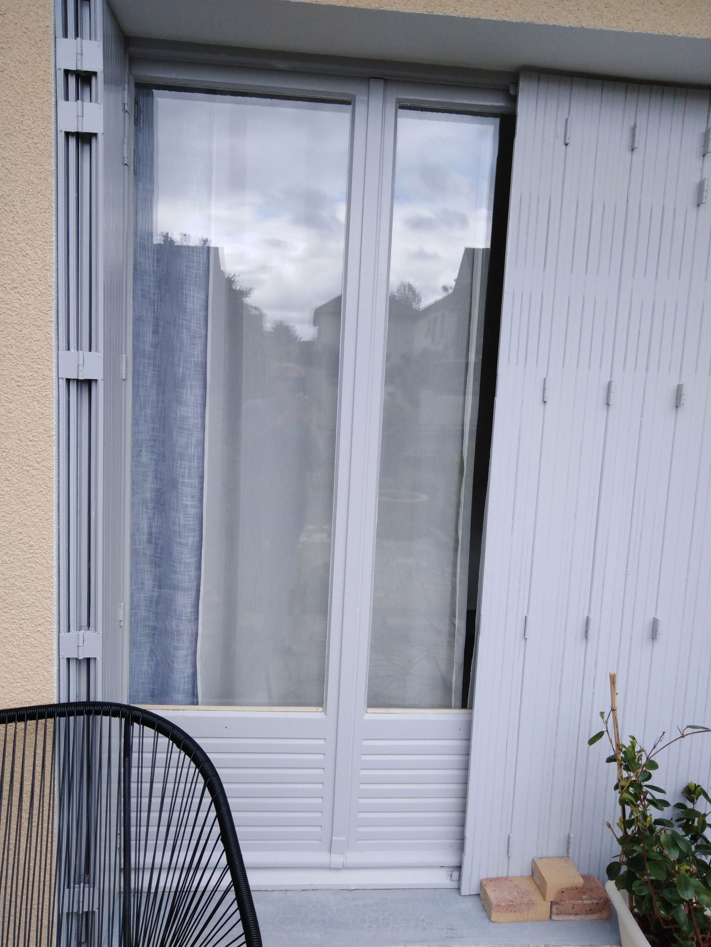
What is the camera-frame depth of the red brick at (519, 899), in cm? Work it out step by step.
Opposite edges: (482, 905), (549, 902)
Actual size across the line of sight ≈ 18.8 cm
Apparent size = √((549 - 482)² + (905 - 902)²) = 67 px
Focal length ≈ 710 px
Distance = focal length × actual size / apparent size = 710 × 18.8 / 67 = 199.2 cm
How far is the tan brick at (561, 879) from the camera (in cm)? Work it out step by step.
Opposite edges: (534, 858), (554, 899)
Actual size across the line of sight ≈ 13.0 cm
Apparent size = √((554 - 534)² + (899 - 858)²) = 46 px
Distance = focal length × actual size / apparent size = 710 × 13.0 / 46 = 200.7 cm
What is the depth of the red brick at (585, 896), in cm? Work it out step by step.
Opposite edges: (550, 904), (611, 904)
Actual size across the line of sight ≈ 17.2 cm
Apparent size = 611 - 550 = 61 px
Distance = focal length × actual size / apparent size = 710 × 17.2 / 61 = 200.2 cm
